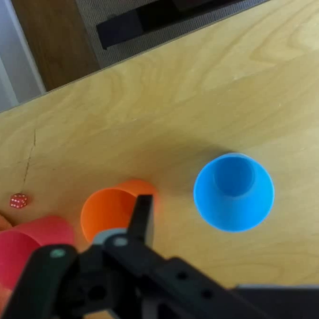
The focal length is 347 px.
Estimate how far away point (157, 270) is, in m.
0.09
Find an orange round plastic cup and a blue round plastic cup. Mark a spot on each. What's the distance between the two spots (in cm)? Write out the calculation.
Orange round plastic cup: pixel (103, 211), depth ~ 39.5 cm
Blue round plastic cup: pixel (234, 207), depth ~ 38.4 cm
Gap across the image ~ 14.7 cm
Depth gap = 39.5 - 38.4 = 1.1 cm
Total distance = sqrt(gap across the image**2 + depth gap**2) = sqrt(14.7**2 + 1.1**2) = 14.7 cm
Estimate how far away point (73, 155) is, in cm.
44.1
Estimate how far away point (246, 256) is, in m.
0.43
